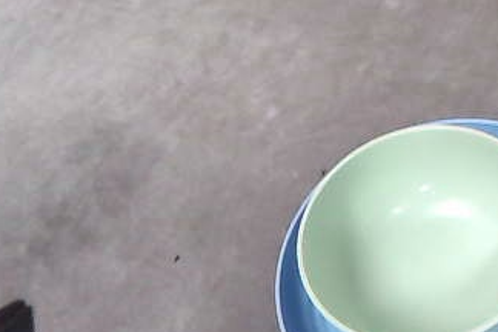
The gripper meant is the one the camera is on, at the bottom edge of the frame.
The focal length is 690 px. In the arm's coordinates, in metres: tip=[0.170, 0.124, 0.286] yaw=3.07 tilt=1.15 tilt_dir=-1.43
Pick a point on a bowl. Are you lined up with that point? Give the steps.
Bowl: pixel (423, 235)
Where the gripper would land if it went straight down: below the image
Offset right in the image ≈ -0.021 m
Offset up in the image ≈ 0.186 m
Image right, in the arm's axes = (cos(yaw), sin(yaw)) = (cos(3.07), sin(3.07)) = (-0.997, 0.072)
Image up, in the arm's axes = (-sin(yaw), cos(yaw)) = (-0.072, -0.997)
Move = offset right × image right + offset up × image up = -0.021 × (-0.997, 0.072) + 0.186 × (-0.072, -0.997) = (0.008, -0.187) m
Target = tip + move = (0.170, 0.124) + (0.008, -0.187) = (0.178, -0.063) m
Length of the move = √(0.008² + (-0.187)²) = 0.187 m
Lined up (within 0.02 m)? 0.187 ≥ 0.02, so no
